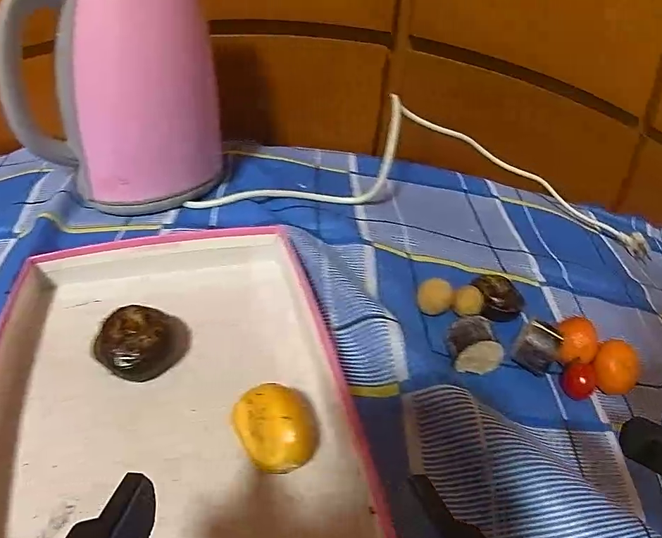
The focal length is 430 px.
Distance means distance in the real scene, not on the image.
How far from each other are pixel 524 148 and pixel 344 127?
0.248 meters

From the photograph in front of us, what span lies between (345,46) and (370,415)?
17.02 inches

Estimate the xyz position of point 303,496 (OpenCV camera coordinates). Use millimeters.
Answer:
(-11, 104, 180)

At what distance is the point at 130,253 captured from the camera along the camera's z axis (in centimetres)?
28.6

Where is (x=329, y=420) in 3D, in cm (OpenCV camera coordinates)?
(0.0, 7.7, 21.3)

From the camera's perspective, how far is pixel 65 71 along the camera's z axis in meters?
0.284

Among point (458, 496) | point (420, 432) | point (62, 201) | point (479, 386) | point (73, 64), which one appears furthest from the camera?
point (62, 201)

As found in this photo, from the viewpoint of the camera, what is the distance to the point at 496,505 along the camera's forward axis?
181 millimetres

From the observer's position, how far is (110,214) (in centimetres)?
36.6

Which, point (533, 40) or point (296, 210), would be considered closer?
point (296, 210)

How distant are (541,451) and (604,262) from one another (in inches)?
13.85

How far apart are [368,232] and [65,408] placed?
27.8 centimetres

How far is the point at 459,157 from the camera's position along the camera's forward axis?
548mm

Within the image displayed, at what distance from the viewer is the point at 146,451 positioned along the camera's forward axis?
0.186 metres

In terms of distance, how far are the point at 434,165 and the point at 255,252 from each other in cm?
34.2

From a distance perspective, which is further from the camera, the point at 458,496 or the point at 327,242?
the point at 327,242

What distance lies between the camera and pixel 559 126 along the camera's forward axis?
0.523 m

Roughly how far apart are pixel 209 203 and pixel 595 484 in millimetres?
374

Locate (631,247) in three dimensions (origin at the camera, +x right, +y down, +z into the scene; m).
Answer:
(0.410, -0.054, 0.490)

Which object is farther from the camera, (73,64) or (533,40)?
(533,40)

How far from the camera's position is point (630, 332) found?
1.147 feet

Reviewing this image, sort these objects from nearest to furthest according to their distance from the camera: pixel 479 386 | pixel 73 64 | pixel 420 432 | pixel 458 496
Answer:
pixel 458 496
pixel 420 432
pixel 479 386
pixel 73 64

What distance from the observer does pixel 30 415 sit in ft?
0.619
